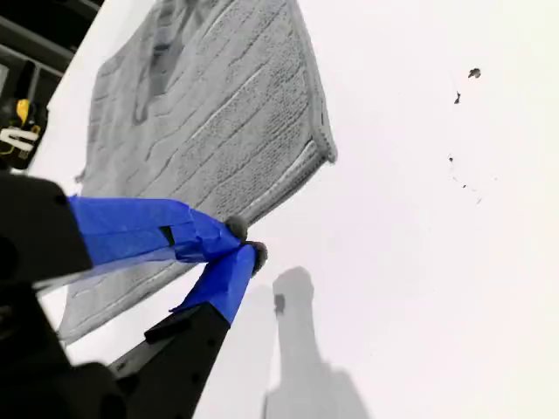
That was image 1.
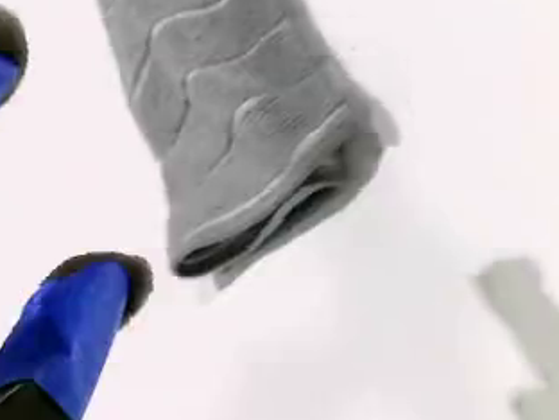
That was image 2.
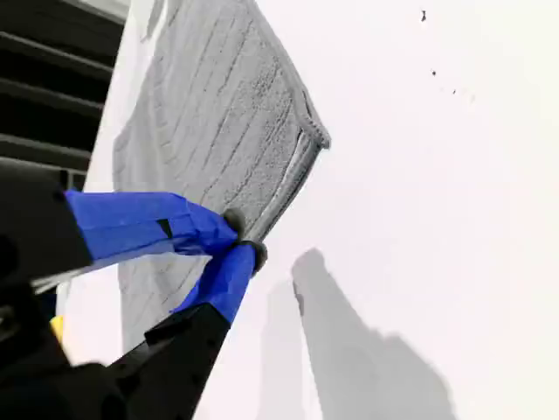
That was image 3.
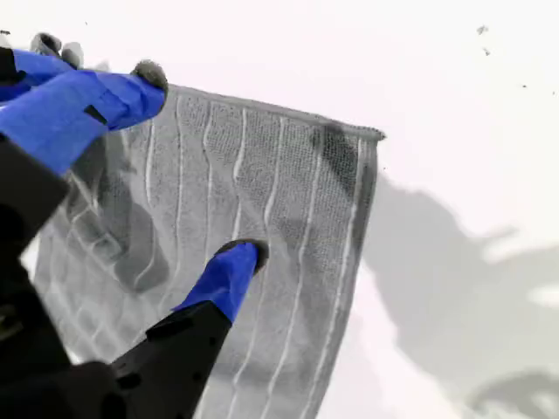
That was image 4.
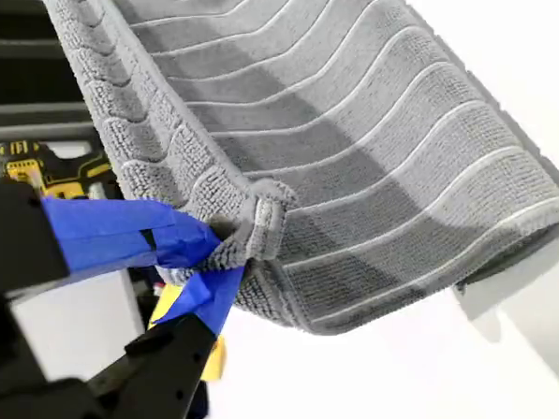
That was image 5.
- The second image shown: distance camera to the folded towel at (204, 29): 308 millimetres
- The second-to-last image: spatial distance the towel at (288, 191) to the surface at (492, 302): 103 millimetres
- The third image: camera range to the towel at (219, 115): 233 millimetres
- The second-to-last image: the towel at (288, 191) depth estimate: 192 millimetres
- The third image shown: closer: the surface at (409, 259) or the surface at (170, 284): the surface at (409, 259)
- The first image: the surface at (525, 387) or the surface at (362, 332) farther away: the surface at (362, 332)
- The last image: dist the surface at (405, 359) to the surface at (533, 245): 104 millimetres
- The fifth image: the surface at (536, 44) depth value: 155 millimetres
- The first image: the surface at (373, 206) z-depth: 135 millimetres
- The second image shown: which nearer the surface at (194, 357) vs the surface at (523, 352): the surface at (523, 352)
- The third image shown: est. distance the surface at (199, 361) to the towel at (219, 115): 173 millimetres
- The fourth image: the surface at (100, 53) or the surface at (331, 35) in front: the surface at (331, 35)
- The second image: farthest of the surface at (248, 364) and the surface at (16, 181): the surface at (16, 181)
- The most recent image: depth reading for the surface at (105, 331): 785 millimetres
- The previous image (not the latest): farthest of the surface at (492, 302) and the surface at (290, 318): the surface at (290, 318)
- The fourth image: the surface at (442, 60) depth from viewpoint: 160 millimetres
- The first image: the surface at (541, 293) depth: 96 millimetres
